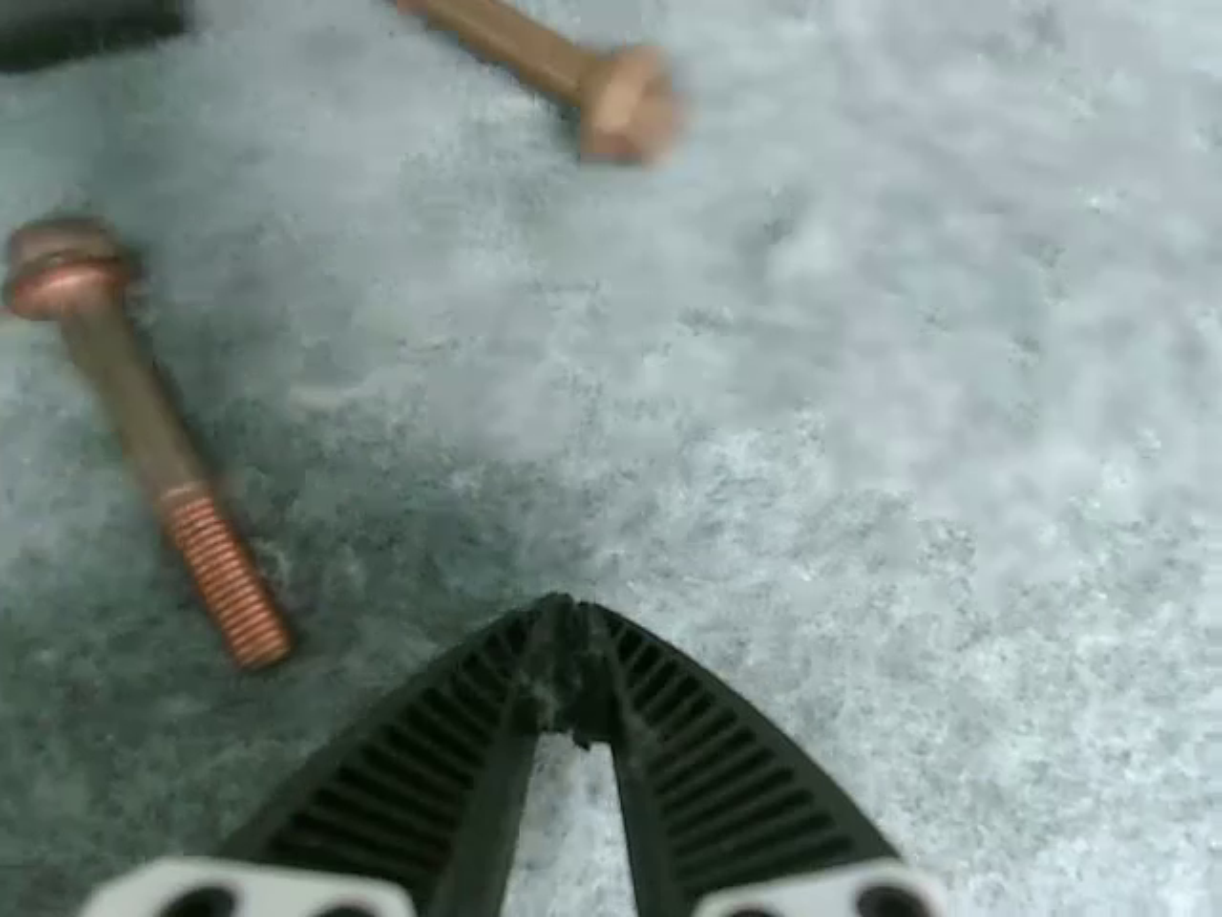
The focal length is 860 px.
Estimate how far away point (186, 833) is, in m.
0.13
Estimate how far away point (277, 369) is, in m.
0.14
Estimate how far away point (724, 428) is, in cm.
14.0
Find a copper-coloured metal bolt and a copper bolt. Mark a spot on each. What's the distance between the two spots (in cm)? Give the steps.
Copper-coloured metal bolt: at (621, 90), depth ≈ 13.4 cm
Copper bolt: at (69, 268), depth ≈ 12.9 cm
Difference across the image ≈ 8.7 cm
Depth difference = 13.4 − 12.9 = 0.5 cm
Total distance = √(difference across the image² + depth difference²) = √(8.7² + 0.5²) = 8.7 cm
